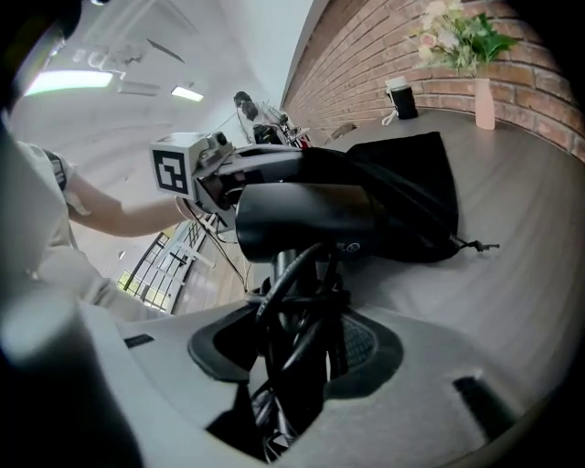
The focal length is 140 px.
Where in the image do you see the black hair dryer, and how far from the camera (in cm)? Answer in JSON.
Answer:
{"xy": [307, 218], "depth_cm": 10.7}

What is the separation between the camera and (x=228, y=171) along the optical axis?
13.7 centimetres

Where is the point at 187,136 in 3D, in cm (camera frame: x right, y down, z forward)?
(-13.7, -12.2, 13.4)

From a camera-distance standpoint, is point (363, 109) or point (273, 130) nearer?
point (363, 109)

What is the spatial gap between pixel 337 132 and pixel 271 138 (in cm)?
66.7

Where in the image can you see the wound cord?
(308, 344)

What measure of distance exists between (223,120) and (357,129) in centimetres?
479.4

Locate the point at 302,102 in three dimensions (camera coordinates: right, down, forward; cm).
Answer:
(15.4, -200.2, 171.0)

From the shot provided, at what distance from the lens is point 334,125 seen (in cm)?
134.7

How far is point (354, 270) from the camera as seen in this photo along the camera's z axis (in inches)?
6.15

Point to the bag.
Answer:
(411, 191)

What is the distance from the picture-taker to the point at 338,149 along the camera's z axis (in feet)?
1.396

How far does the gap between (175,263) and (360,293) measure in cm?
440.3

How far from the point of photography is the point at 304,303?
79 mm

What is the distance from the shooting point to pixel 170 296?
8.579ft

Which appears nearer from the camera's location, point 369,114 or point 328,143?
point 328,143

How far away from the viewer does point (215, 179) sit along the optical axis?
0.144m

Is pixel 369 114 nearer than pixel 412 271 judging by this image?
No

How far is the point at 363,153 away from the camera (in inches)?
11.49

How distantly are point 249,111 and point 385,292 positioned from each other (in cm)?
161.6
